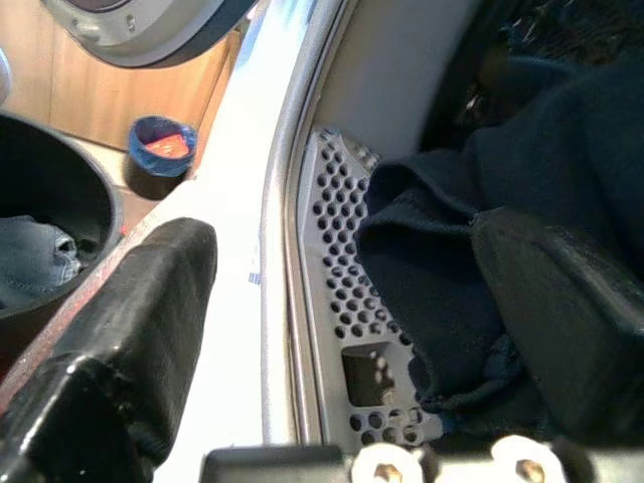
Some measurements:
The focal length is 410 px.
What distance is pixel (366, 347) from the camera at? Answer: 161 mm
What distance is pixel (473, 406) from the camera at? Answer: 128 mm
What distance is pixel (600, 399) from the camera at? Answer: 64 mm
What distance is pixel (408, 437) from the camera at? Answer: 139 mm
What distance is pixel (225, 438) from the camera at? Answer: 172 mm
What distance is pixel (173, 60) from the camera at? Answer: 269 mm
